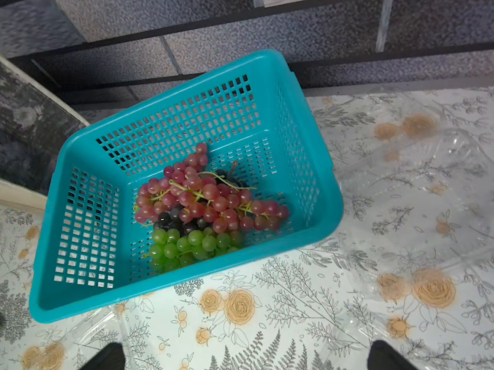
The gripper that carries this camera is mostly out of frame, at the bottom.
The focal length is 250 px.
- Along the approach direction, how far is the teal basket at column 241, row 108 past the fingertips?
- 0.349m.
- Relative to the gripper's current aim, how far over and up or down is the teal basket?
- About 0.006m left and 0.051m up.
